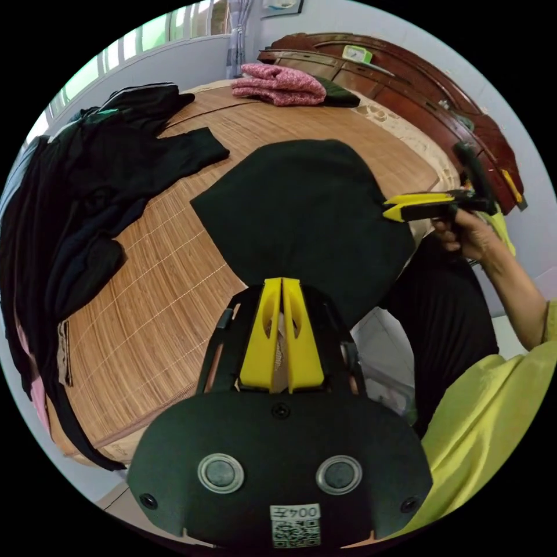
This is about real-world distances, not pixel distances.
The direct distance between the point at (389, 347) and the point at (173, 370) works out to 41.4 inches.
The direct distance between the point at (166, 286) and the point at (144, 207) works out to 7.4 inches.
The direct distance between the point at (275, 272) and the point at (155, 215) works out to 10.1 inches.
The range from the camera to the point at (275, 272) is 7.5 inches.
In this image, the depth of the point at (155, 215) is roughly 9.2 inches.
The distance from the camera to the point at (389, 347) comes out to 31.8 inches.
